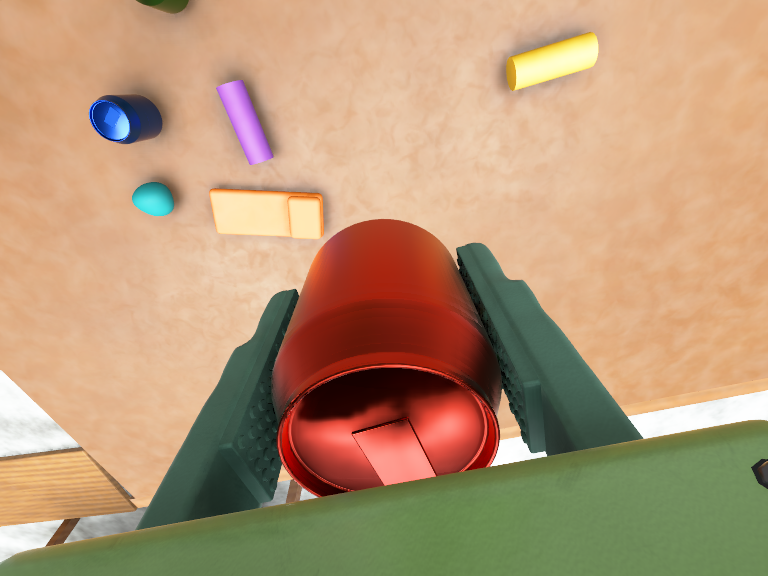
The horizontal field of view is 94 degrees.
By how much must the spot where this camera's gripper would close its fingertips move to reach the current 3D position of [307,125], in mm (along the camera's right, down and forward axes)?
(-119, -254, 419)

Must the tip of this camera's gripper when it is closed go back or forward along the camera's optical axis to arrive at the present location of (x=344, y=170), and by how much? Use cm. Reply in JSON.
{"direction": "forward", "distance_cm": 45.3}

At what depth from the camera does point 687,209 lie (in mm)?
640

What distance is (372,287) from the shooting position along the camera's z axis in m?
0.087

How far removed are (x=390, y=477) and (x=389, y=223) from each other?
3.14 inches

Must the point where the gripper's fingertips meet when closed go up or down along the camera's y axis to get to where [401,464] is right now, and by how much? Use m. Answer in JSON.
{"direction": "down", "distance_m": 0.046}

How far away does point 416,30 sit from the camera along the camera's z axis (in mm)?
507

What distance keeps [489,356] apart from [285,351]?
0.049m

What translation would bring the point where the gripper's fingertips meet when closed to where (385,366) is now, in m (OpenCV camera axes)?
(0.001, 0.017, -0.076)

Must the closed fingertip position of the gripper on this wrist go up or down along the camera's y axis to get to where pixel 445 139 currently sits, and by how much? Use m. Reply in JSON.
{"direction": "up", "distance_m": 0.237}

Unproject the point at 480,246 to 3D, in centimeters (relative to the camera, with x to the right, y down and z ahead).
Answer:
(3.4, -1.4, 12.5)

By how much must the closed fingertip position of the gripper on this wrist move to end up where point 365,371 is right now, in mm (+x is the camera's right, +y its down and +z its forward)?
(-3, 19, -71)

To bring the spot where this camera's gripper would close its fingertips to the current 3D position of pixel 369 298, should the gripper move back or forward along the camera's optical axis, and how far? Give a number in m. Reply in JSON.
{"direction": "back", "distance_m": 0.064}

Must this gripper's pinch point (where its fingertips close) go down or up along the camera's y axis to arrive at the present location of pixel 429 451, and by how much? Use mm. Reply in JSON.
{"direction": "down", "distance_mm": 42}

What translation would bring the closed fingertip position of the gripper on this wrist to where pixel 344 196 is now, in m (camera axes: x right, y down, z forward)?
(-0.067, -0.156, 0.474)

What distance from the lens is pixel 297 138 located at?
574 mm

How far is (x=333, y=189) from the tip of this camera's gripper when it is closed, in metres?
0.504

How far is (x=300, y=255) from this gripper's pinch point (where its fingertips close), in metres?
0.552

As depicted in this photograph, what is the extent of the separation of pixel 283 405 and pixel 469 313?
0.164 ft

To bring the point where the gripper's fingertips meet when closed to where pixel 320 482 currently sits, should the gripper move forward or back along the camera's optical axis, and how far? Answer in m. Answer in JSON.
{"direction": "back", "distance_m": 0.053}
